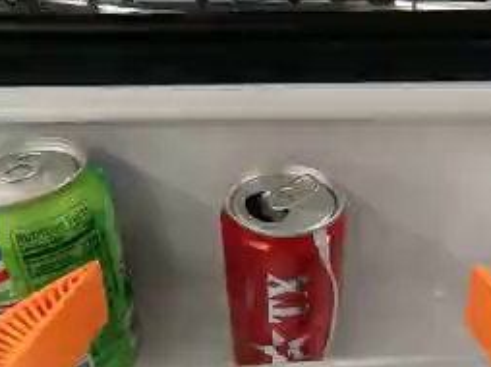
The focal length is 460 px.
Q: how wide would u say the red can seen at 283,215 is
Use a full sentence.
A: The width of the red can seen at 283,215 is 5.0 cm.
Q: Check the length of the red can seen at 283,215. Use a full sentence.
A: The estimated length of the red can seen at 283,215 is 9.0 cm.
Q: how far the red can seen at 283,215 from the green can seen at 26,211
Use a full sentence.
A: The direct distance between the red can seen at 283,215 and the green can seen at 26,211 works out to 9.8 cm.
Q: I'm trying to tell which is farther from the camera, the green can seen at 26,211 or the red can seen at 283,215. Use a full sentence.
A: From the camera's viewpoint, the farther of the green can seen at 26,211 and the red can seen at 283,215 is the red can.
